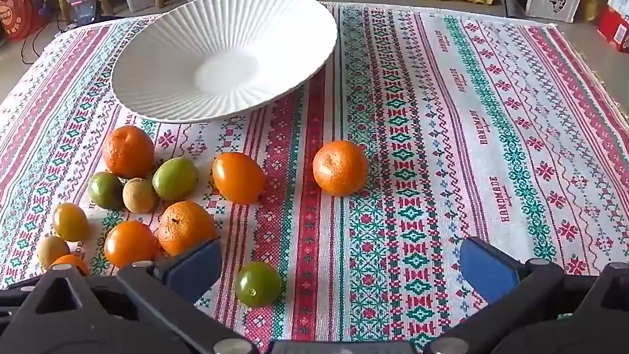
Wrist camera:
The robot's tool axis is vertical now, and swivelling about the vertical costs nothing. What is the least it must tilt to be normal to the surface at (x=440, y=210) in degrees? 0 deg
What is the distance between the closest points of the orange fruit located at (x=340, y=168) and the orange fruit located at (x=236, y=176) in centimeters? 3 cm
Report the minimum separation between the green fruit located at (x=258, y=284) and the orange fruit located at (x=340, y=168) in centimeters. 6 cm
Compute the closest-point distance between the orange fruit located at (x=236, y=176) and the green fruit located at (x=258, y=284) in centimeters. 5 cm
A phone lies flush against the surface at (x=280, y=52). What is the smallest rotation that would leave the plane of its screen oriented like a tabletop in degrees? 25 deg
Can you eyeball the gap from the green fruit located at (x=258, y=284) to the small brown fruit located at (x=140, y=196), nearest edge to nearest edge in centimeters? 9 cm
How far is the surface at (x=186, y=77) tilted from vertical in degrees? 71 deg
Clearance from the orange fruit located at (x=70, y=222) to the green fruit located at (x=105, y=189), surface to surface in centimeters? 1 cm
